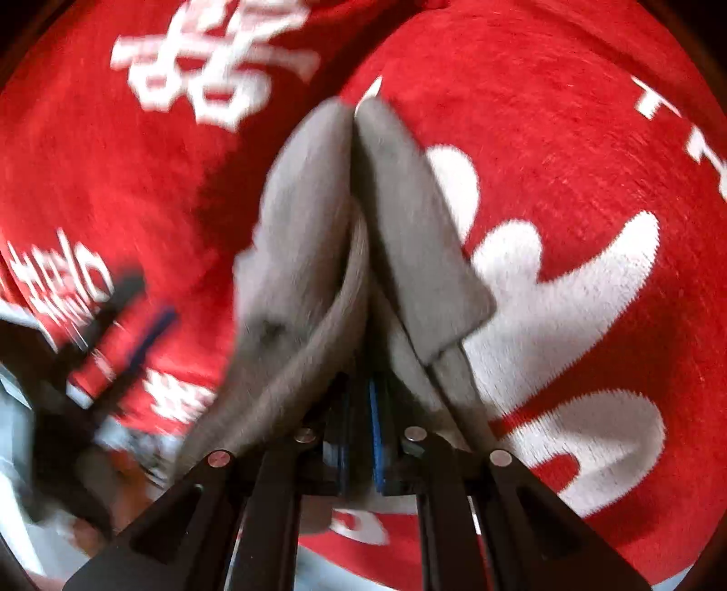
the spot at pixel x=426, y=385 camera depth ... 10.1 cm
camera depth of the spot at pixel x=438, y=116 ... 11.4 cm
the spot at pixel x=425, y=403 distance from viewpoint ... 9.8 cm
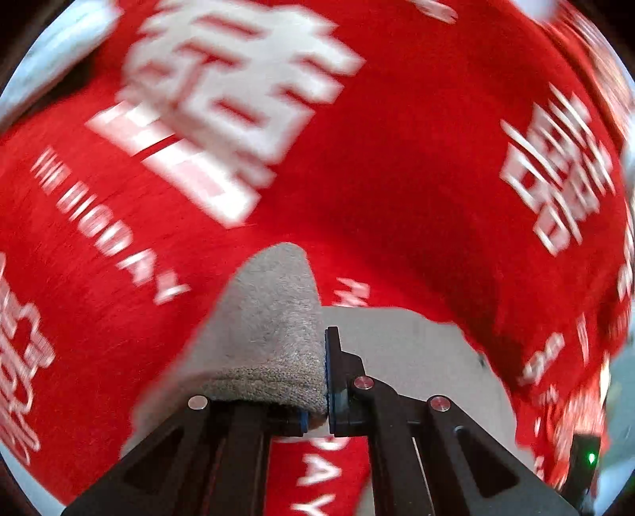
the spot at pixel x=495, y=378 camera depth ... 40.6 cm
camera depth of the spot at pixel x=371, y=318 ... 30.3 cm
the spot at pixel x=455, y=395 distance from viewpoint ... 30.6 cm
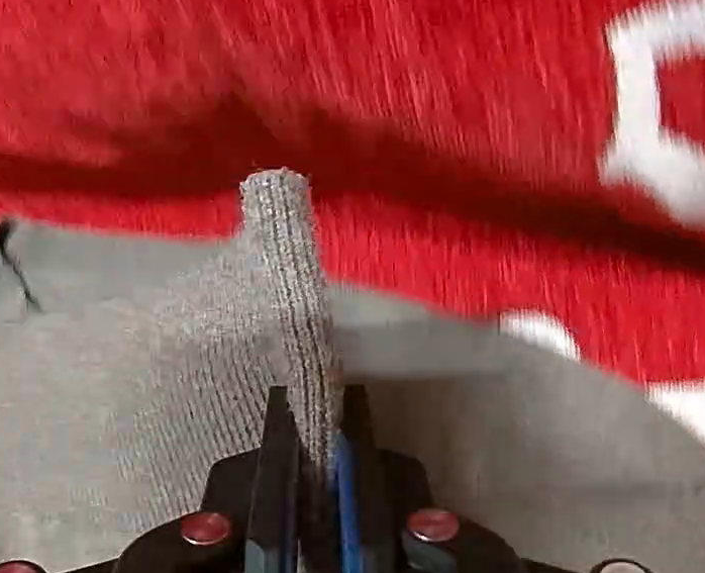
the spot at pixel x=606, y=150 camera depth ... 15.2 cm
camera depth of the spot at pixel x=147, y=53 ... 15.8 cm
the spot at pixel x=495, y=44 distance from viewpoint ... 13.7 cm
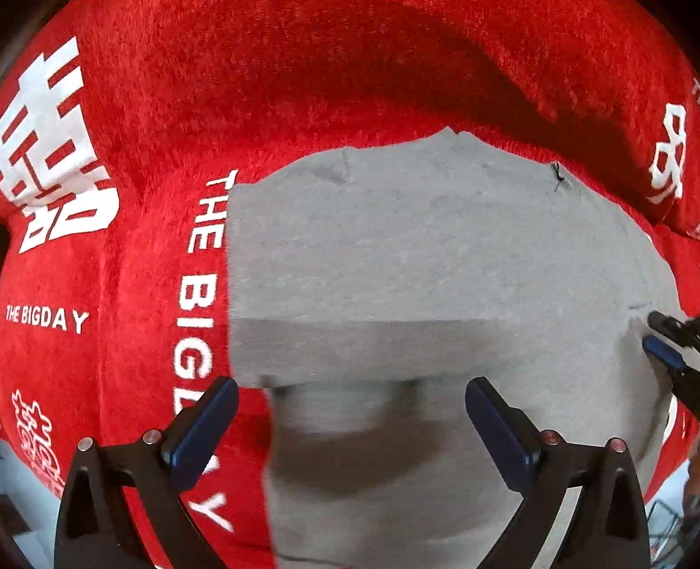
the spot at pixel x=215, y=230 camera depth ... 20.6 cm
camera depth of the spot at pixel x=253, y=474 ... 13.8 cm
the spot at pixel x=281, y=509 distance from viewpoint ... 12.3 cm
